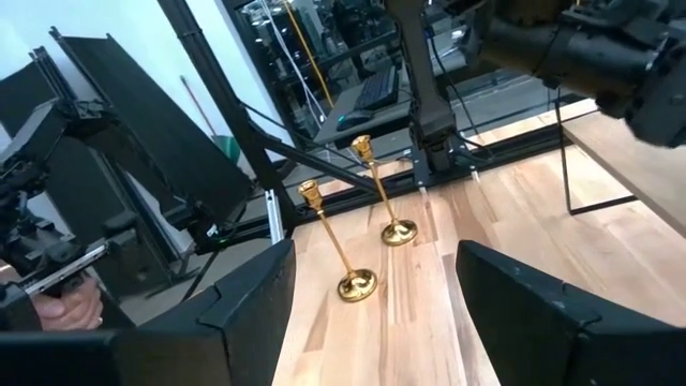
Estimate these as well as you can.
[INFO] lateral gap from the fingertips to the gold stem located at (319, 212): 5.4 cm to the left.
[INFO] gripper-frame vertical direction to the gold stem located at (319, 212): Down.
